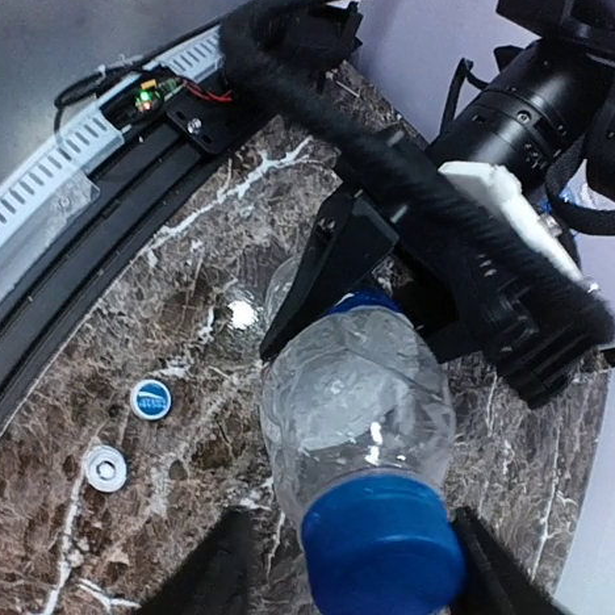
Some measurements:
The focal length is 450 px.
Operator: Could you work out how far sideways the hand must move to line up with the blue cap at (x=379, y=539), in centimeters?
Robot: The left/right gap between the gripper fingers and the blue cap at (x=379, y=539) measures 0.5 cm right.
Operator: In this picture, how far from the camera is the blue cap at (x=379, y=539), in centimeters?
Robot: The blue cap at (x=379, y=539) has a depth from the camera of 6.9 cm.
